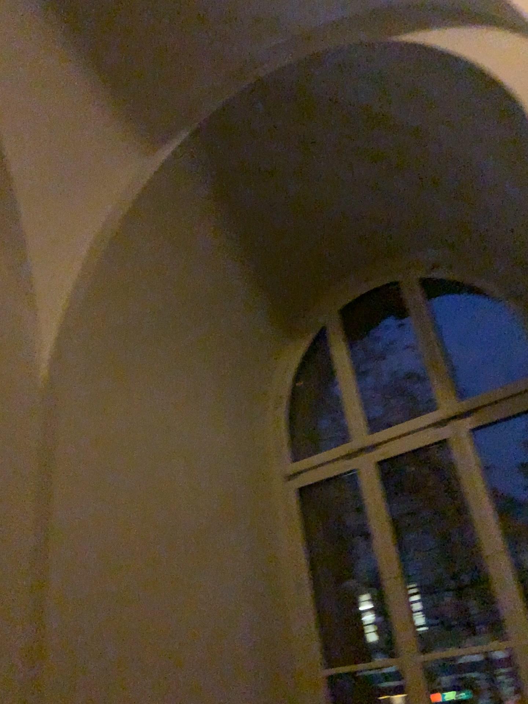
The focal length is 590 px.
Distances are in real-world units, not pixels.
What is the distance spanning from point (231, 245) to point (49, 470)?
158 cm

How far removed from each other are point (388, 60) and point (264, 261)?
148 cm

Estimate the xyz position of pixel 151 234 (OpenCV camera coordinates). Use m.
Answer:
(-0.61, -0.61, 3.19)

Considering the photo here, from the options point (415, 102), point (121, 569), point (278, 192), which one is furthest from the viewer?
point (278, 192)

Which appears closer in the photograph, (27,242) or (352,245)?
(27,242)

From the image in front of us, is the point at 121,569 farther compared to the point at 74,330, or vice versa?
the point at 74,330

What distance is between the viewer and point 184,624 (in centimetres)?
279

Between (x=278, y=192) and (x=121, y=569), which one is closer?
(x=121, y=569)

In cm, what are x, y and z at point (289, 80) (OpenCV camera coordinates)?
(12, -120, 265)

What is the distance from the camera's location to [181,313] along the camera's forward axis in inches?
135

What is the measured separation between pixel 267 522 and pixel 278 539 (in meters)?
0.12

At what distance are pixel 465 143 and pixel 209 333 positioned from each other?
1.83 meters

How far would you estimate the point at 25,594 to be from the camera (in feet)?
7.87

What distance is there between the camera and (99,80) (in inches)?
110

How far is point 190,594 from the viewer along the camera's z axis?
2.88 meters

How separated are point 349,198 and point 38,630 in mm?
2543

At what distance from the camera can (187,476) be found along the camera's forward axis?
3.22 metres

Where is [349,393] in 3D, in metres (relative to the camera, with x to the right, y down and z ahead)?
(0.50, 0.28, 3.37)

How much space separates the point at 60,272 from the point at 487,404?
228cm

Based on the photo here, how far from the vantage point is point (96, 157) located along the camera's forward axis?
3.02m

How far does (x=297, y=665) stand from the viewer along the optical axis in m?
3.07

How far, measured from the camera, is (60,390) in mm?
2895

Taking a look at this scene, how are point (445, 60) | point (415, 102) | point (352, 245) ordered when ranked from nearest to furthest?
point (445, 60) → point (415, 102) → point (352, 245)
